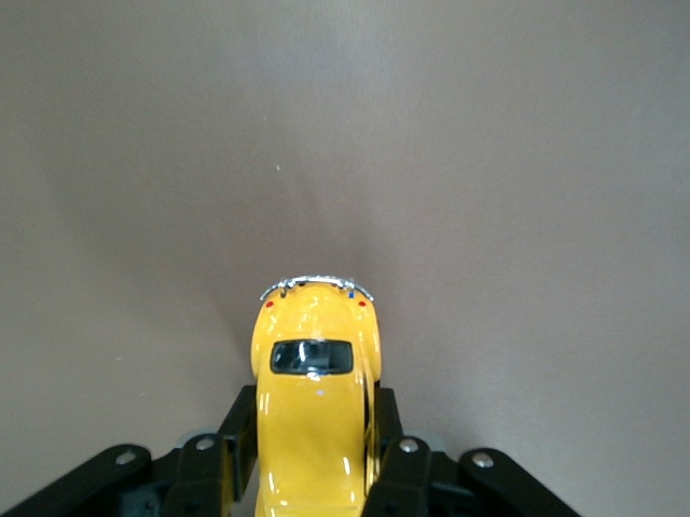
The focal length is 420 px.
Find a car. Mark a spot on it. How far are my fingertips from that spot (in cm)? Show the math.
Where the fingertips would meet: pixel (320, 411), depth ≈ 16.4 cm
Car: pixel (315, 339), depth ≈ 13.8 cm
Forward = object depth - fingertip depth = 13.8 - 16.4 = -2.6 cm
Right of the fingertips ≈ 0.0 cm
Down from the fingertips ≈ -3.3 cm
Distance = √(forward² + right² + down²) = √((-2.6)² + 0.0² + (-3.3)²) = 4.2 cm
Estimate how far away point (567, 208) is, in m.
0.185
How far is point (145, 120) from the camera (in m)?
0.189
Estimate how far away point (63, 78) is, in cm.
18.9
